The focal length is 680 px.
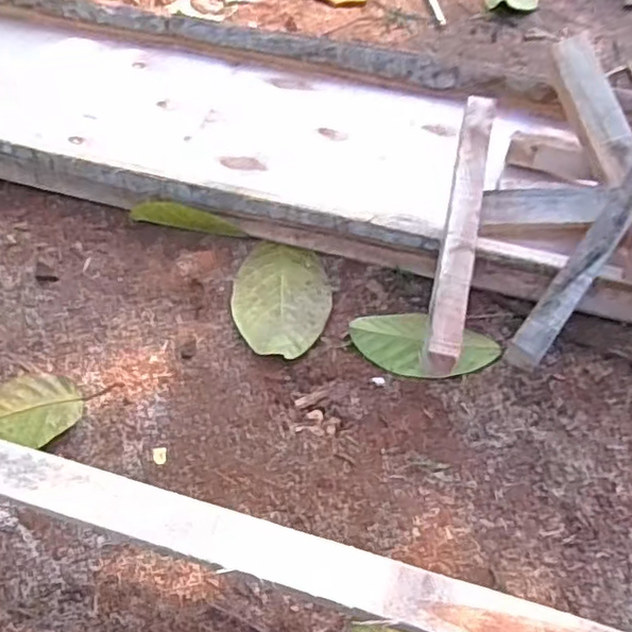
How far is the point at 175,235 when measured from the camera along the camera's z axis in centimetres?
104.8

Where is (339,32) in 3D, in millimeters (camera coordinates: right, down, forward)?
(40, -570, 1514)

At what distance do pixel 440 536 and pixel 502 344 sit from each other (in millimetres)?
307

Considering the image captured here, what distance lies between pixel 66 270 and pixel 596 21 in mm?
1244

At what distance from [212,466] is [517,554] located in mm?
362

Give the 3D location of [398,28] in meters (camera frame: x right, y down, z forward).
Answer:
(0.162, -0.580, 1.534)

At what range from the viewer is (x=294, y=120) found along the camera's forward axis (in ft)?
4.067

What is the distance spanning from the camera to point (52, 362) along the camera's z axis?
88.7 cm

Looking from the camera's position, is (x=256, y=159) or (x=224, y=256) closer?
(x=224, y=256)

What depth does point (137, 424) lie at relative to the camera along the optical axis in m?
0.833

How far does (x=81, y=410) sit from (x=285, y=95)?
0.731 m

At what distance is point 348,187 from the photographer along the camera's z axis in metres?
1.160

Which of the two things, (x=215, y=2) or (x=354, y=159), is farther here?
(x=215, y=2)

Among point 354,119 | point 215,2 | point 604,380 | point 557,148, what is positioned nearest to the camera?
point 604,380

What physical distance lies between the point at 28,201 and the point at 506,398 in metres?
0.780

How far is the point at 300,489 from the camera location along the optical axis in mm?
783

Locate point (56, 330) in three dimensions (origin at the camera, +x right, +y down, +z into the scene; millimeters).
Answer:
(-362, 23, 926)

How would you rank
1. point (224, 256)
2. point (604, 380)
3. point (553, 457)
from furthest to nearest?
point (224, 256) → point (604, 380) → point (553, 457)

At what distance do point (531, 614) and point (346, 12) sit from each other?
1.322m

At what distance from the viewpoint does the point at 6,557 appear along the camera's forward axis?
0.703m

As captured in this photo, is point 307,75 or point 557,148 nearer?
point 557,148

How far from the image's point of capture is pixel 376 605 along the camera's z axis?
1.976 ft

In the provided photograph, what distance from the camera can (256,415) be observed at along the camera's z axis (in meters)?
0.854
